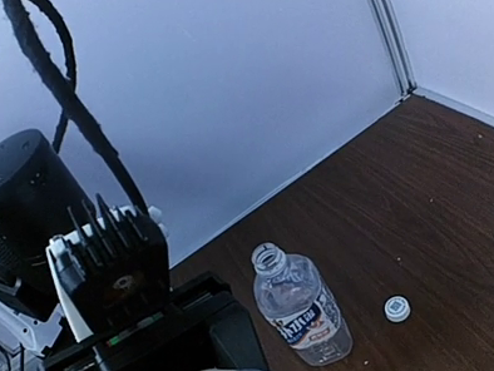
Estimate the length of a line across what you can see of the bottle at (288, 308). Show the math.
True size ~ 6.7 cm
Endpoints: (268, 321), (326, 286)
Apparent size = sqrt((326 - 268)**2 + (321 - 286)**2) = 68 px
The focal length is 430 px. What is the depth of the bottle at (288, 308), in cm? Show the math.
Depth = focal length * true size / apparent size = 430 * 6.7 / 68 = 42.4 cm
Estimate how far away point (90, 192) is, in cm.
66.9
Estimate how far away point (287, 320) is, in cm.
40.4
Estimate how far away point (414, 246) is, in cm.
54.5
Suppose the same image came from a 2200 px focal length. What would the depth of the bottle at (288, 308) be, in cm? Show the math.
Depth = focal length * true size / apparent size = 2200 * 6.7 / 68 = 216.8 cm
